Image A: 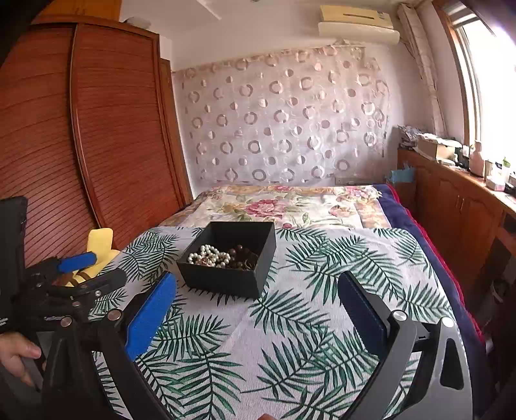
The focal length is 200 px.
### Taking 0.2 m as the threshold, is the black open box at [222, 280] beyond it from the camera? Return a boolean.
True

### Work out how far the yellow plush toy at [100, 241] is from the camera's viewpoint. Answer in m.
0.545 m, roughly.

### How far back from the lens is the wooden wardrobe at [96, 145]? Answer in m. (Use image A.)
Maybe 0.698 m.

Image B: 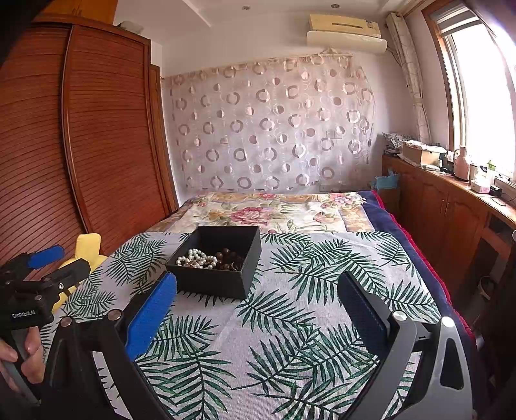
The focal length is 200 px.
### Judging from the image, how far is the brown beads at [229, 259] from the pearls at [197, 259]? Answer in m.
They're about 0.059 m apart.

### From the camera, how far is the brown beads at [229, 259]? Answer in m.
About 0.334 m.

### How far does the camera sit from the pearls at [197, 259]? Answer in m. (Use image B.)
0.338 m.

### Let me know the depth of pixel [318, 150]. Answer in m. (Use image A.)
I'd estimate 1.934 m.

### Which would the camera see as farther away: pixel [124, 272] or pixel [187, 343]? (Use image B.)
I'd go with pixel [124, 272].

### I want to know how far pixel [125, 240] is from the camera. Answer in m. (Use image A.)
0.933 m.

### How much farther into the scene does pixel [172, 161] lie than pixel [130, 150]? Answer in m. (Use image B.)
The gap is 1.231 m.

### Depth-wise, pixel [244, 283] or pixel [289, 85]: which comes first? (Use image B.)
Pixel [244, 283] is in front.

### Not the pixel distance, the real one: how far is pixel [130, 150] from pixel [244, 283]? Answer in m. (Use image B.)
I'd say 1.185 m.

